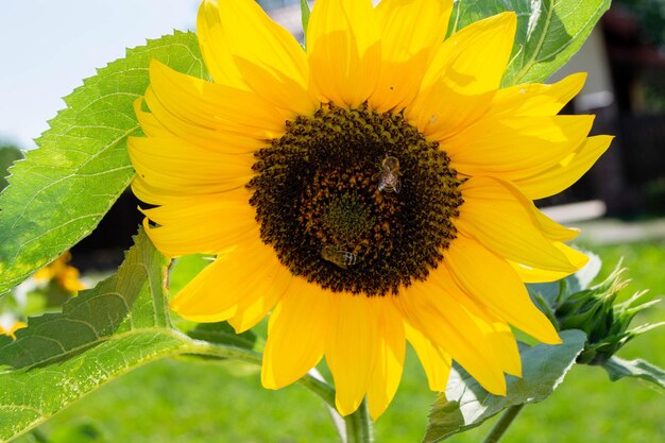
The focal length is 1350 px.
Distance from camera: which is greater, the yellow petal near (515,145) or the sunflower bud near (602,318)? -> Probably the sunflower bud.
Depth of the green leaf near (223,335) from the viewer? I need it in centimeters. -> It's 55.6cm away.
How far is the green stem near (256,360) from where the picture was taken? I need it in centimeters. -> 52.3cm from the camera.
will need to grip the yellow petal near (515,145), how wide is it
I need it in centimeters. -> Approximately 2.1cm.
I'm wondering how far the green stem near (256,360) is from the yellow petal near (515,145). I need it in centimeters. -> Just about 13.7cm.
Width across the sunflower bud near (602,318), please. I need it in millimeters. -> Just about 38mm.
